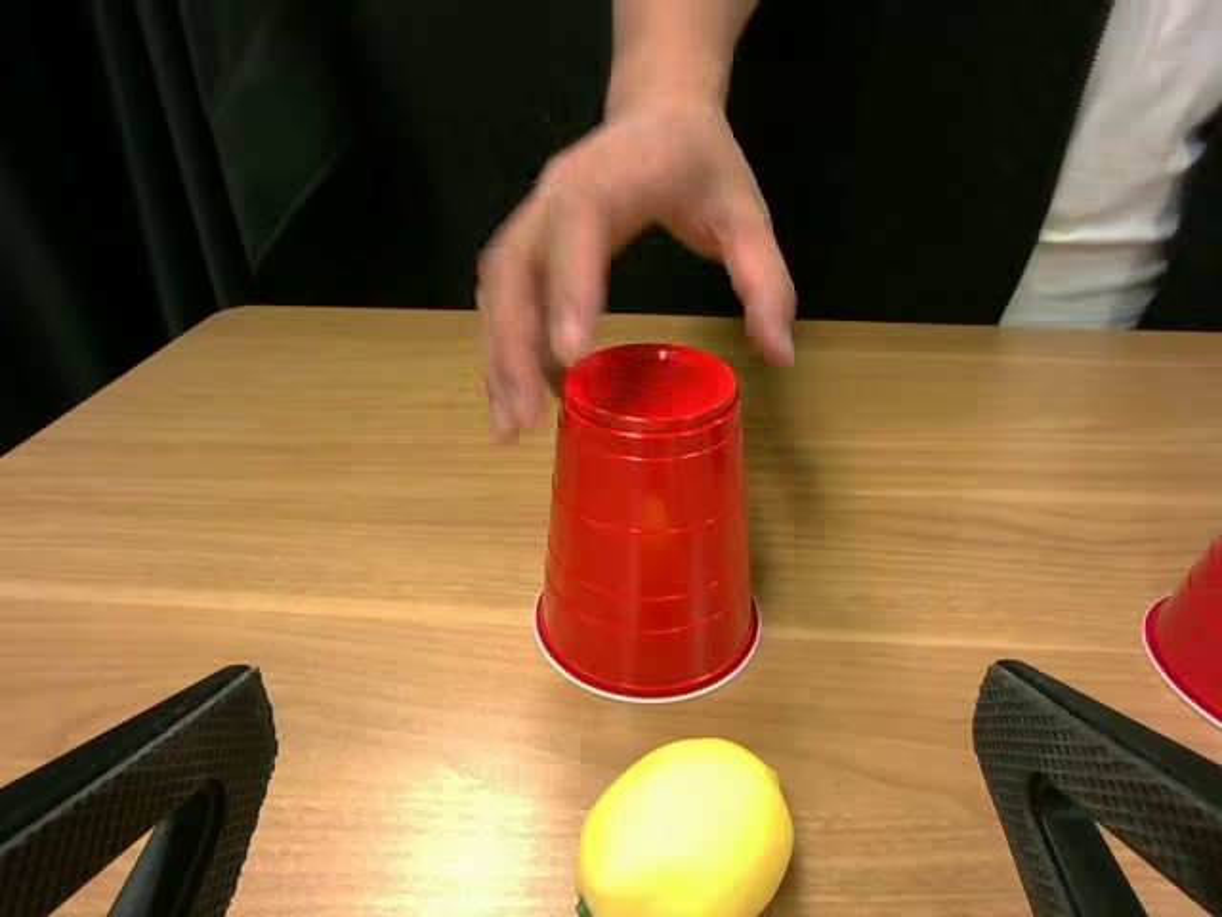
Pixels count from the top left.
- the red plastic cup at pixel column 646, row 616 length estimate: 5.3 inches
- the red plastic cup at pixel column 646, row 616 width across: 2.8 inches
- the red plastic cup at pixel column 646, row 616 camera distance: 10.6 inches
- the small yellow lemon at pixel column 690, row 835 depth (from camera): 7.6 inches
